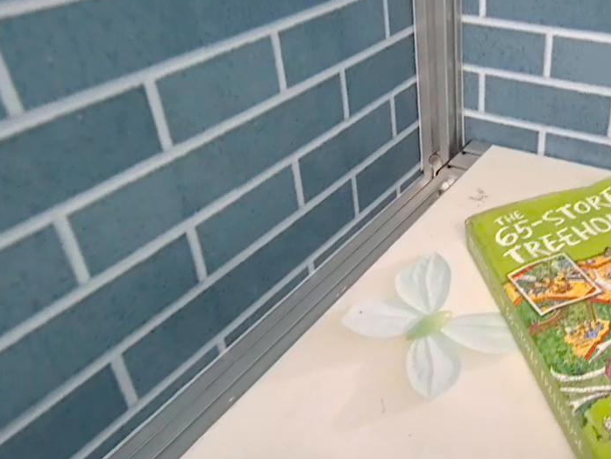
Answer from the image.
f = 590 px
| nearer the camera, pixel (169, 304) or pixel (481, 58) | pixel (169, 304) |
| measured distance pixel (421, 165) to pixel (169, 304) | 27.3 centimeters |
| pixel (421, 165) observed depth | 55.8 centimeters |
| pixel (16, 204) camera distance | 30.0 centimeters |
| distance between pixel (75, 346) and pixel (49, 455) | 5.4 centimeters |
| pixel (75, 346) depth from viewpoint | 34.2 centimeters |
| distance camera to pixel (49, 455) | 34.9 centimeters |
